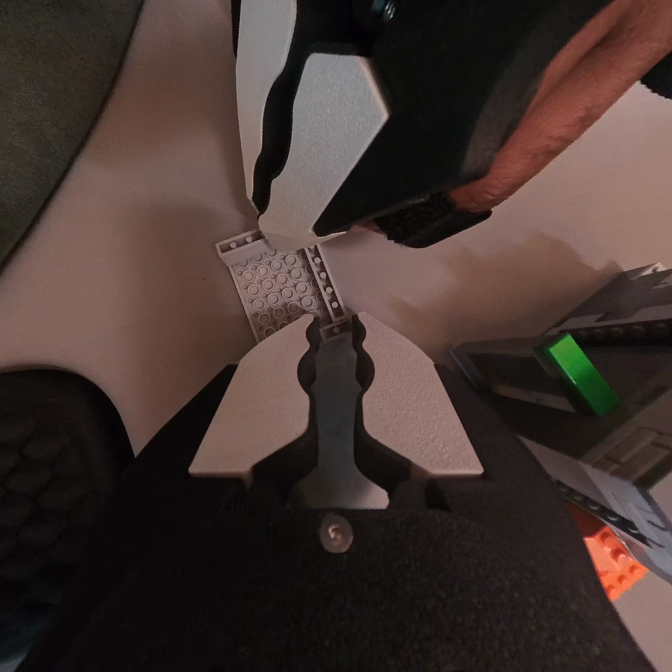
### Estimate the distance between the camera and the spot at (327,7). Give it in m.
0.066 meters

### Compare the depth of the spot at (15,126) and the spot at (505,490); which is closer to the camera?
the spot at (505,490)

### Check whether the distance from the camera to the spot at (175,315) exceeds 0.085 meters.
yep

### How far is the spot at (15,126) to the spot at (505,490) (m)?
0.232 meters

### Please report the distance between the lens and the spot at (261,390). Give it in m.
0.085 meters

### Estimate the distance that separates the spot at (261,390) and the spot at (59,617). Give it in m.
0.053 meters

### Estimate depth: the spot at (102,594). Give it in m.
0.046 meters

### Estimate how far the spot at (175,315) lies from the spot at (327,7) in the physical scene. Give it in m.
0.137 meters

